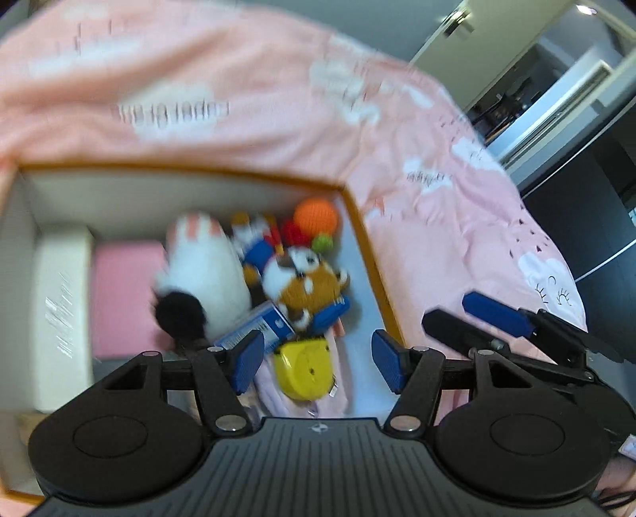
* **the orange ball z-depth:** 272 mm.
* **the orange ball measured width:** 43 mm.
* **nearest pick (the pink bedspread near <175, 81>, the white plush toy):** The white plush toy.
